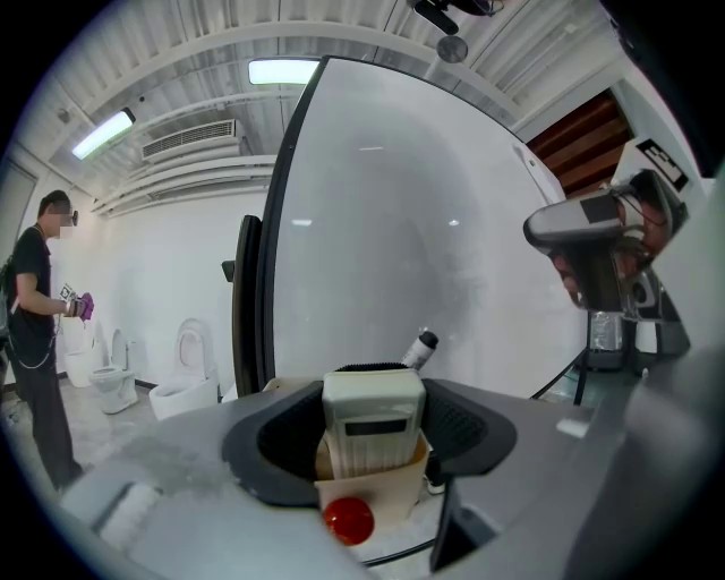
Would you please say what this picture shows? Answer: It shows a fisheye view of a white room with toilets along the wall, a standing person on the left, a large glossy white panel in the middle and grey robotic equipment in the foreground.
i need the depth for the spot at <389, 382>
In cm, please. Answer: 9.5 centimeters.
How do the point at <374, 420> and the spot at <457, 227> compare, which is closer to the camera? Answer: The point at <374, 420>.
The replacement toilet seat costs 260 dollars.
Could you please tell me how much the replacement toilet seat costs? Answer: The replacement toilet seat costs 260 dollars.
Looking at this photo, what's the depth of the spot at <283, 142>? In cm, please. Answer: 17.5 centimeters.
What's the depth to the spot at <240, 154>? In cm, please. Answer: 134.6 centimeters.
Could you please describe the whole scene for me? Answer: The photo is a wide, round fisheye view of a white room with a ridged ceiling, bright rectangular lights and an air vent. A person in dark clothes stands on the left near several white toilets, and a large glossy white panel fills the middle. Grey equipment takes up the foreground, with a pale, ribbed part and a shiny red ball-like object near the bottom.
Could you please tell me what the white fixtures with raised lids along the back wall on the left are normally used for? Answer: They are toilets, which people normally use to relieve themselves and flush away the waste.
